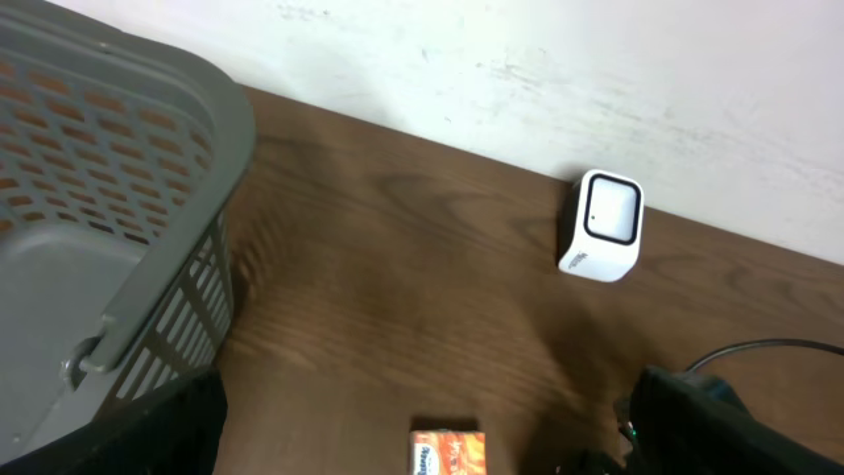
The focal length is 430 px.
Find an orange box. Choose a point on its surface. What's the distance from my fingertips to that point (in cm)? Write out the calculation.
Where the fingertips would meet: at (421, 390), depth ~ 9.5 cm
Orange box: at (450, 454), depth ~ 40.3 cm
Ahead = object depth - fingertip depth = 40.3 - 9.5 = 30.8 cm
Right of the fingertips ~ 2.5 cm
Down from the fingertips ~ 17.1 cm
Straight-line distance = sqrt(ahead**2 + right**2 + down**2) = sqrt(30.8**2 + 2.5**2 + 17.1**2) = 35.3 cm
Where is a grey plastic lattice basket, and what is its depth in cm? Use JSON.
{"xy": [127, 126], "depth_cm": 29.1}
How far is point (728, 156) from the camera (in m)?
0.555
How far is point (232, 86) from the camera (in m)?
0.251
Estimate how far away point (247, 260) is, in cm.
48.5
